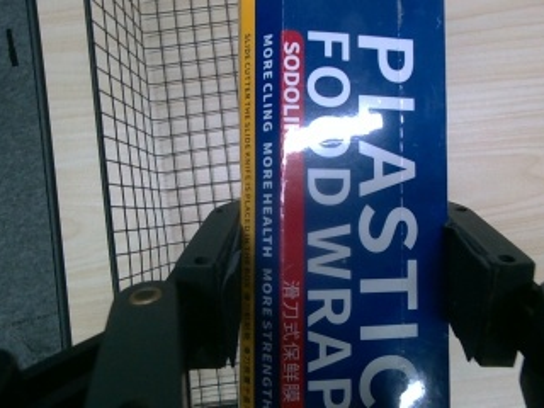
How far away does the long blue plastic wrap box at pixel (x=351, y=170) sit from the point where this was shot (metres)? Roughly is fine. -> 0.08
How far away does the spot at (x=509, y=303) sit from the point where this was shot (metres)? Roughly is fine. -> 0.06
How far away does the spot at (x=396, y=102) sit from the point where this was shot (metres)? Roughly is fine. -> 0.08
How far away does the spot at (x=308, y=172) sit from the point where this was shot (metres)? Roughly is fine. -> 0.08
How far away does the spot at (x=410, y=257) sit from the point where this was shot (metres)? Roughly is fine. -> 0.08
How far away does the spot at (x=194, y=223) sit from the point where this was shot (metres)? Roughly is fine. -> 0.27
